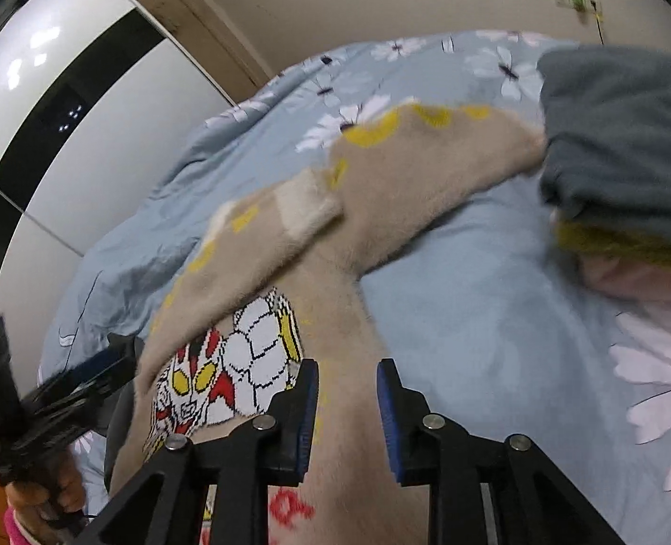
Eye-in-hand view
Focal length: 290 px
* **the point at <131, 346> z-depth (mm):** 446
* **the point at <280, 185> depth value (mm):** 309
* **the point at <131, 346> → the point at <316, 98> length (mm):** 666
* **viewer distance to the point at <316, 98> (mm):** 595
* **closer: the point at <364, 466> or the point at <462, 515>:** point at <462, 515>
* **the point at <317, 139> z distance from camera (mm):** 473
